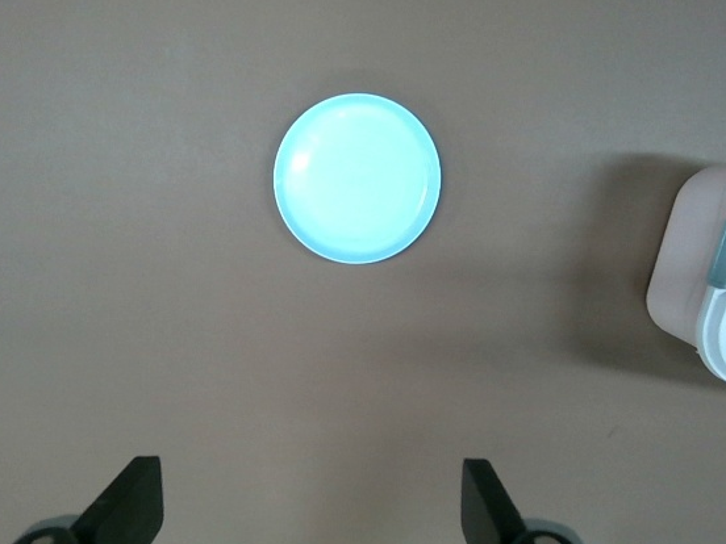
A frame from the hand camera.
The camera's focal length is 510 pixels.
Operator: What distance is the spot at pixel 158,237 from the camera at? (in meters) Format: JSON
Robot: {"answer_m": 0.592}
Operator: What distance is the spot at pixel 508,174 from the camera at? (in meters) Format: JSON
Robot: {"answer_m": 0.596}
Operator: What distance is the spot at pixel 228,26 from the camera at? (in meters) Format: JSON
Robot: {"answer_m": 0.563}
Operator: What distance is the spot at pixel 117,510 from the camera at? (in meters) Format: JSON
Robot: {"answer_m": 0.117}
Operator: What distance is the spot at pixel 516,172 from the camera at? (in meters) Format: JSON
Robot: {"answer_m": 0.596}
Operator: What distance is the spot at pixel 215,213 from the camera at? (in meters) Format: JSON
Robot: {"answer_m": 0.590}
